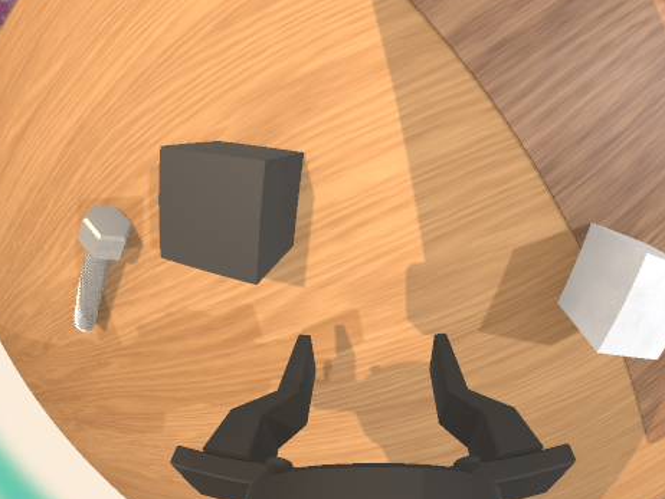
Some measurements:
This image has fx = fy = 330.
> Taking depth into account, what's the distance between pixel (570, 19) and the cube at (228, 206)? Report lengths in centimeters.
14.3 cm.
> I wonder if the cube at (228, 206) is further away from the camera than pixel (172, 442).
No.
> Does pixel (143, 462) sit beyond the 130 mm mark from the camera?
Yes.
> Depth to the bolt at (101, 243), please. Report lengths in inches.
5.2 in.
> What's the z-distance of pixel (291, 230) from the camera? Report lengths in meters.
0.128 m.
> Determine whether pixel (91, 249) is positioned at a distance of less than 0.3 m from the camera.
Yes.
